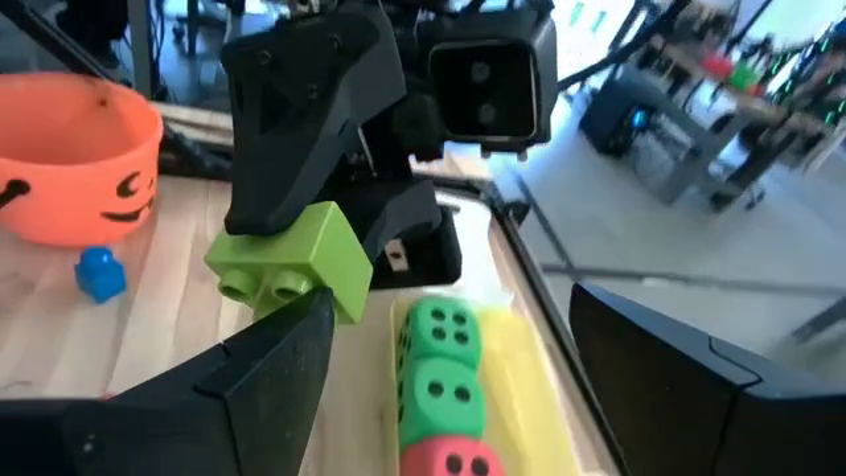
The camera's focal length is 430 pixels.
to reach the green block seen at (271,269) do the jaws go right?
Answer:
no
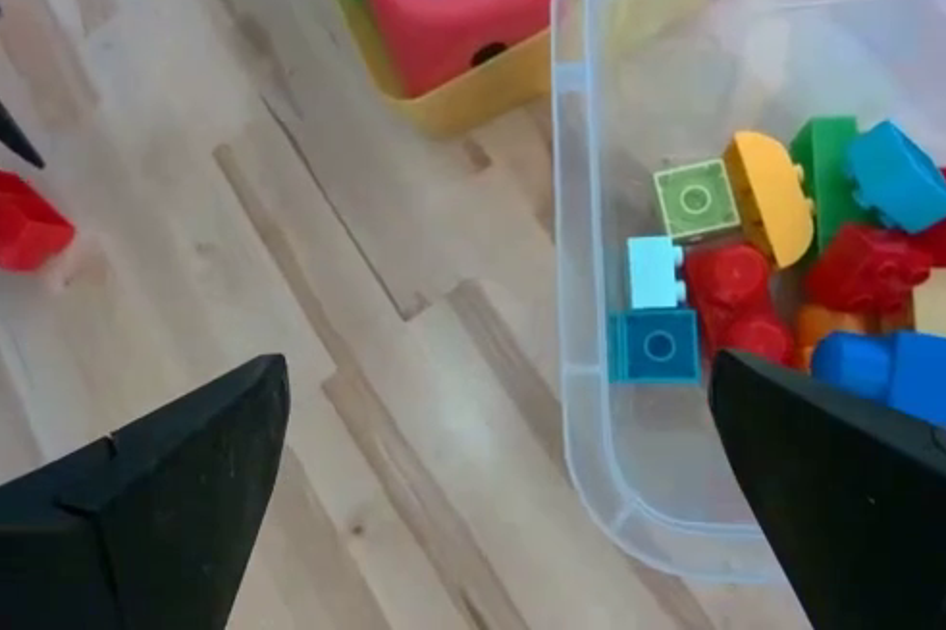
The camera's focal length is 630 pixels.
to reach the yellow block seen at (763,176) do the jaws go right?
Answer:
yes
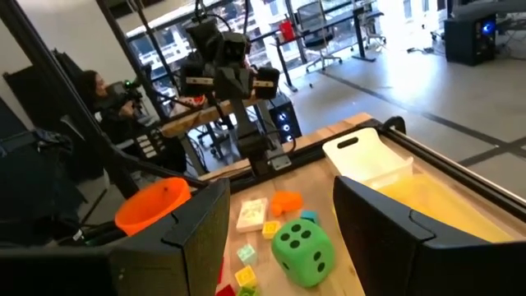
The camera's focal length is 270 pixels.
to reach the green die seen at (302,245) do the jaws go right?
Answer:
yes
